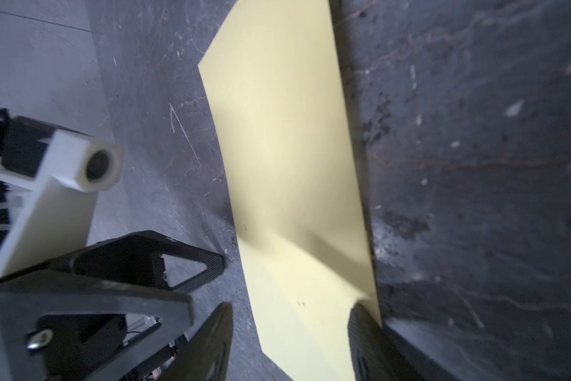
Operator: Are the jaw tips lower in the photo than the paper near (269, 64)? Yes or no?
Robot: yes
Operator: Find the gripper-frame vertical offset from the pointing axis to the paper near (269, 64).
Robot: up 9.2 centimeters
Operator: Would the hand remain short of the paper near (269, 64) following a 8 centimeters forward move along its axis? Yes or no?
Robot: no
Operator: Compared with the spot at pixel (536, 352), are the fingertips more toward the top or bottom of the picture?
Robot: top
